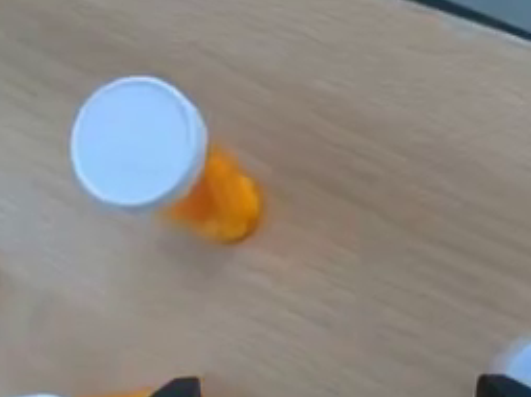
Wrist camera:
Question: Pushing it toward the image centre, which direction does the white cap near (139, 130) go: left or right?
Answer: right

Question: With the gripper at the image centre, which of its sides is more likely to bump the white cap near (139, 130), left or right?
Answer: left

